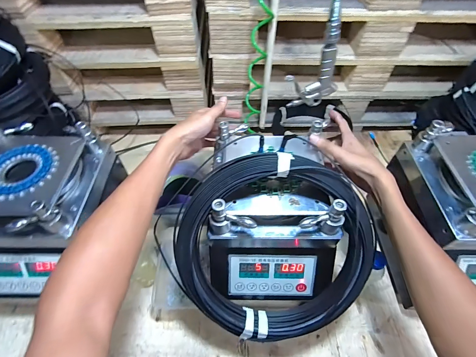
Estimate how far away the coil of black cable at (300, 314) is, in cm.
41.8
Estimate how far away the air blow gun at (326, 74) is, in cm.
47.0
